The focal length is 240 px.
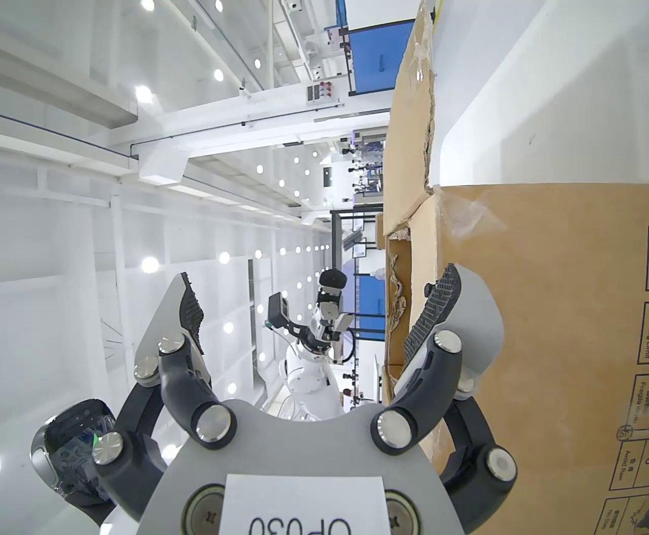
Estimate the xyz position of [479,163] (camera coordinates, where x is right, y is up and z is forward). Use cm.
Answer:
(27.4, 15.3, 37.2)

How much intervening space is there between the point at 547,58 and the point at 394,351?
1.378 ft

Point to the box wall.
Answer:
(548,303)

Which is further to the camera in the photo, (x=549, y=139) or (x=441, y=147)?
(x=441, y=147)

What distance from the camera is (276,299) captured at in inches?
19.30

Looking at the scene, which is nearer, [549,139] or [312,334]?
[549,139]

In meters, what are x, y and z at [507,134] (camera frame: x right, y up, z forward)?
(0.253, 0.159, 0.287)

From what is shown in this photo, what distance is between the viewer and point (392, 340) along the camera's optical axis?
0.406m

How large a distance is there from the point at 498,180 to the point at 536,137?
93 mm

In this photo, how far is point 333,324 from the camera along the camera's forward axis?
1.512 ft

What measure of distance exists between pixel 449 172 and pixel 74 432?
3.238 feet

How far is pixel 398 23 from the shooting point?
2777mm

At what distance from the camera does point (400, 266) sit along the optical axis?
1.328 feet

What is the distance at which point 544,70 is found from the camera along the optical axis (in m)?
0.208

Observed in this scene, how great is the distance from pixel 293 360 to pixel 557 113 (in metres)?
0.552

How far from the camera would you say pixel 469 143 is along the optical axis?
405 mm

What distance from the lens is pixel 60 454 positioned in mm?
426
